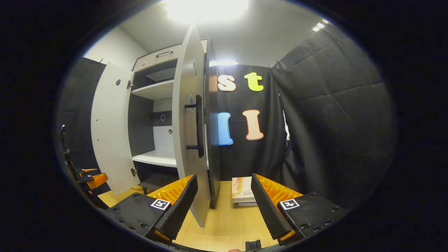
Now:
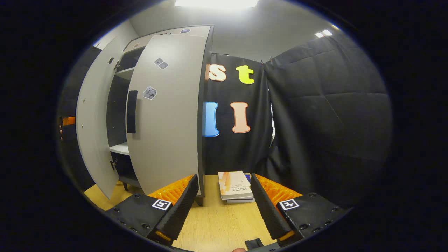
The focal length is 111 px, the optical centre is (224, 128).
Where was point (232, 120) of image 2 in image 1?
[245, 128]
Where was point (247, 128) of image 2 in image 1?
[261, 135]
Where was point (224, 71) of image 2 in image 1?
[233, 81]
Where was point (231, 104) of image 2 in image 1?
[243, 113]
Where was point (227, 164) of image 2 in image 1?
[243, 170]
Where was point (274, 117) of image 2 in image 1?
[287, 122]
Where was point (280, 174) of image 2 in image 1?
[295, 178]
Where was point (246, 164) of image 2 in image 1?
[261, 170]
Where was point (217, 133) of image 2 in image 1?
[231, 142]
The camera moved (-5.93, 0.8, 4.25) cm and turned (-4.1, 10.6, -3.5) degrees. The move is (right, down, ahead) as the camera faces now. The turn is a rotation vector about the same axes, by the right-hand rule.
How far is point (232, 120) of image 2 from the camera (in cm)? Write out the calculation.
Same point in image 1: (245, 128)
Lens distortion: small
With the camera's turn undone = (245, 128) rotated by (4.1, -10.6, 3.5) degrees = (224, 121)
Parallax in x = 224 - 232 = -8 px, too small to triangulate
Depth by eye ~ 92.8 cm
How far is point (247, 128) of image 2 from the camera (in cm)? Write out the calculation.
Same point in image 1: (261, 135)
Lens distortion: small
With the camera's turn undone = (261, 135) rotated by (4.1, -10.6, 3.5) degrees = (239, 128)
Parallax in x = 239 - 247 = -8 px, too small to triangulate
Depth by eye ~ 97.2 cm
